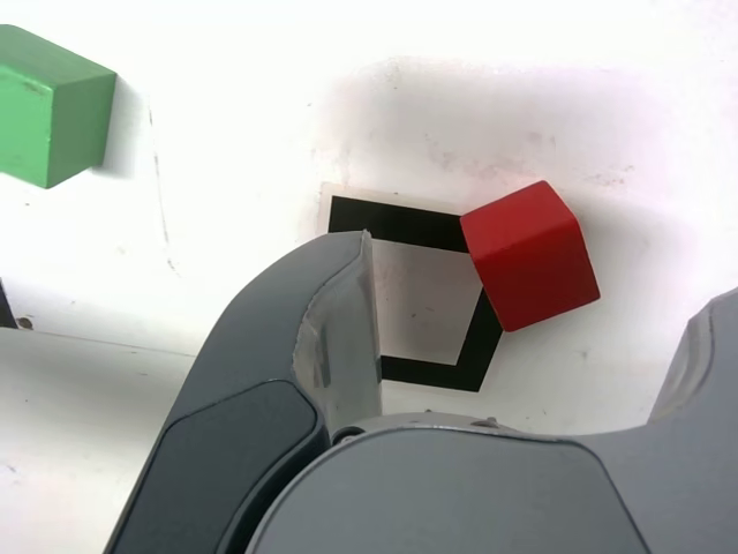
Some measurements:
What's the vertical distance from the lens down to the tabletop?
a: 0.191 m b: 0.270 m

a

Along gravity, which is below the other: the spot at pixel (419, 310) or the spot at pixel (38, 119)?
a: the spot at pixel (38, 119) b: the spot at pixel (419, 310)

b

